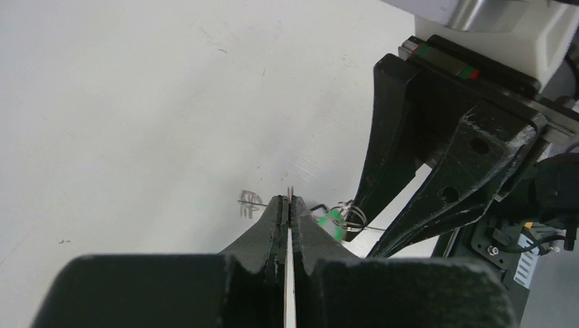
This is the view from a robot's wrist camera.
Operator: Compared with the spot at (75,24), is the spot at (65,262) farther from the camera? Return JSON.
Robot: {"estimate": false}
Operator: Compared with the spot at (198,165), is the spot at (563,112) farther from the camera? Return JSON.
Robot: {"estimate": false}
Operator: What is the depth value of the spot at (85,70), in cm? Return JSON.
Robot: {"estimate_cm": 39.2}
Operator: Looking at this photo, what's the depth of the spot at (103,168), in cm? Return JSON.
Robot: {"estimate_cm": 36.5}
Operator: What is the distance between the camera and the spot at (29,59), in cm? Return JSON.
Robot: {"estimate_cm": 38.2}
